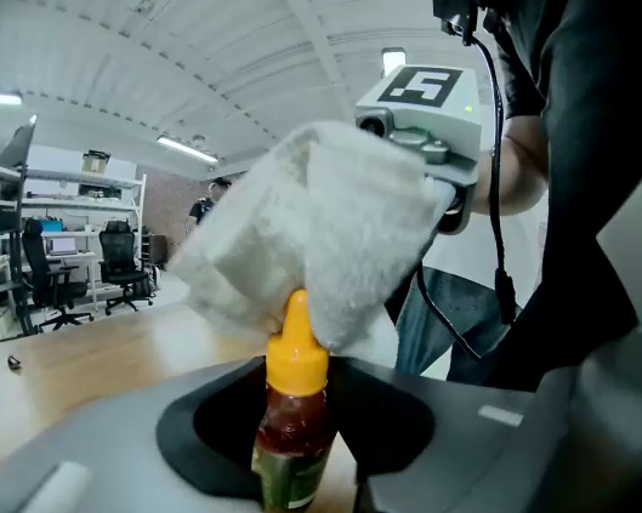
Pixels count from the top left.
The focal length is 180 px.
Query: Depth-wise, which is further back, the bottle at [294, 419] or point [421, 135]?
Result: point [421, 135]
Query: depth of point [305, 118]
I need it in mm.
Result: 2616 mm
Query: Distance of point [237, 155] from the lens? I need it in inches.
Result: 149.5 in
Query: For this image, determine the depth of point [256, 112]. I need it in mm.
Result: 2399 mm
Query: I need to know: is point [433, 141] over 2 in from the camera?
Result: yes
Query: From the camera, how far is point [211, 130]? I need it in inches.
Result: 105.1 in
